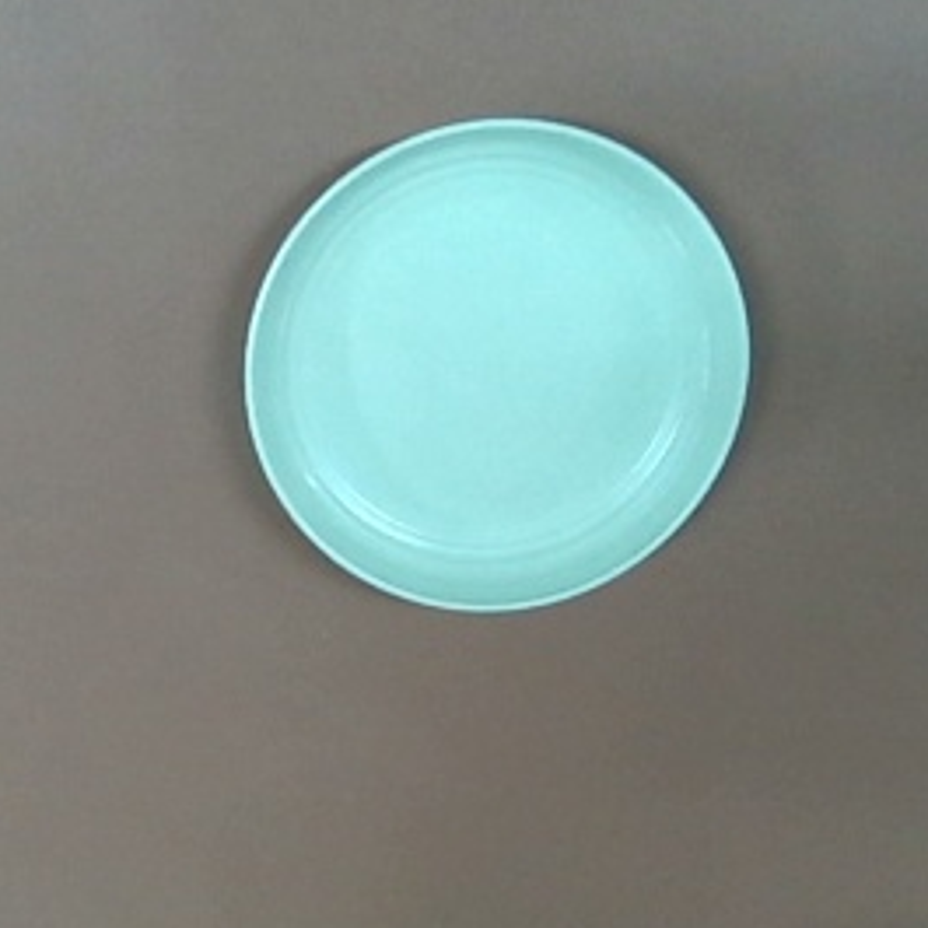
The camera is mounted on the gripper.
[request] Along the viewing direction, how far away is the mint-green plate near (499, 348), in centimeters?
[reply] 55.3 cm
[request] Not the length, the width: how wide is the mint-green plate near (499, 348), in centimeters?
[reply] 19.8 cm
